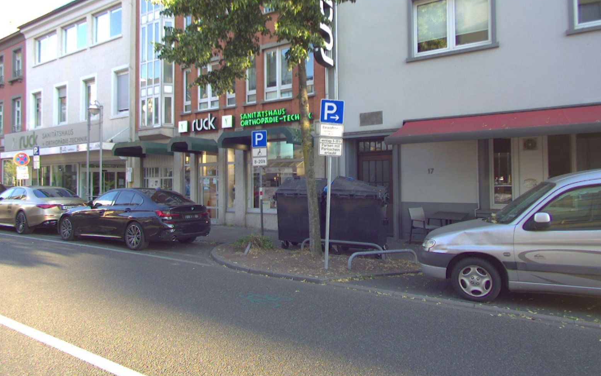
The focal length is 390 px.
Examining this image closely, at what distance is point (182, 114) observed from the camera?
14.1 m

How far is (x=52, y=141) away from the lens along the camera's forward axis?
16.6 metres

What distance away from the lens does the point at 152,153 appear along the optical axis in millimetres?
13535

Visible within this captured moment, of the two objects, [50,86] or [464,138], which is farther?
[50,86]

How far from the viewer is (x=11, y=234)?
11591 mm

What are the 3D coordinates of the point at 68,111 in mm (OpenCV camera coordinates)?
(-11437, -3638, 18144)

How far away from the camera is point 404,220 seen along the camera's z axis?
1028cm

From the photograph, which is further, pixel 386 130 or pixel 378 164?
pixel 378 164

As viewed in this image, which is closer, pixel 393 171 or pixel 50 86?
pixel 393 171

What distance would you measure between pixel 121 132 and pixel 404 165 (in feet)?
38.0

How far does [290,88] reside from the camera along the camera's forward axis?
11957mm

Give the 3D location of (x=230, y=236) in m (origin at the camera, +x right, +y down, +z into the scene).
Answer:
(-2.10, 1.39, 11.49)

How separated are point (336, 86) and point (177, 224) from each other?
5.73 meters

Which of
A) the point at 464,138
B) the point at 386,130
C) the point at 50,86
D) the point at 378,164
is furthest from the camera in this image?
the point at 50,86

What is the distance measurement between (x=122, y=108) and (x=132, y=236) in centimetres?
969

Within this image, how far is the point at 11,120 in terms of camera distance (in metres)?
21.1

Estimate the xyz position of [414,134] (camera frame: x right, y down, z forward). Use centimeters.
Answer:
(240, -111, 834)

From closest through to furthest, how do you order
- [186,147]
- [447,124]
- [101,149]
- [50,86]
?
[447,124]
[186,147]
[101,149]
[50,86]

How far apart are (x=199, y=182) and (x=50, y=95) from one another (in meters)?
11.4

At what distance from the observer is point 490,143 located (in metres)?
9.37

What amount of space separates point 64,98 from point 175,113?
29.0 feet

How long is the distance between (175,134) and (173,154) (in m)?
0.72

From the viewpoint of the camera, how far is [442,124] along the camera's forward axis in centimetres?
898
